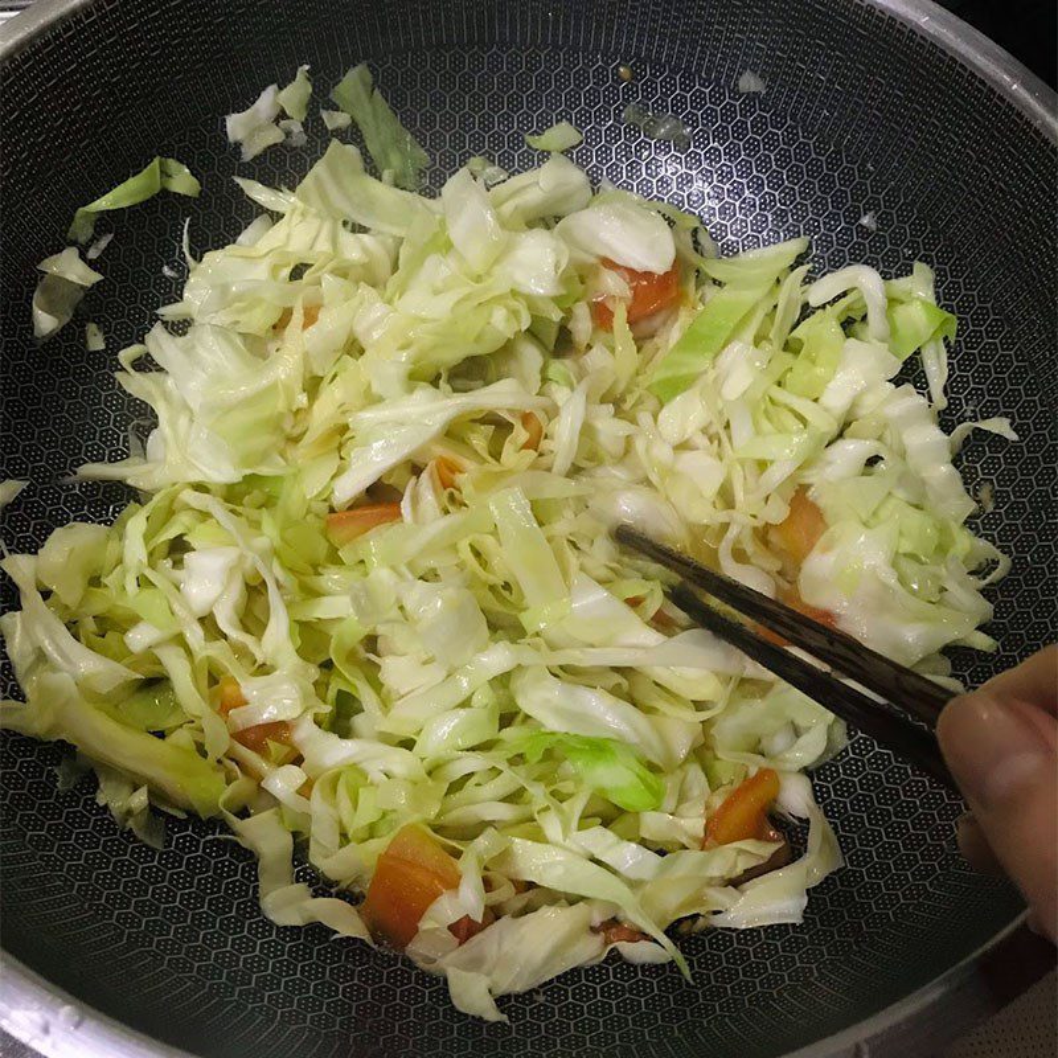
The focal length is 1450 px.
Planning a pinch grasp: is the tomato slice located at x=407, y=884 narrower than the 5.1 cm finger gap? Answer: Yes.
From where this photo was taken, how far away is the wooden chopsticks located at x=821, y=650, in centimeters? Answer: About 38.1 cm from the camera.
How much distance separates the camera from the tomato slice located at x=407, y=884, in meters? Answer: 0.442 m or so.
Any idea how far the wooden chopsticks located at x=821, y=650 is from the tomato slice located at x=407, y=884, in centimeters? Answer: I get 15.1 cm.
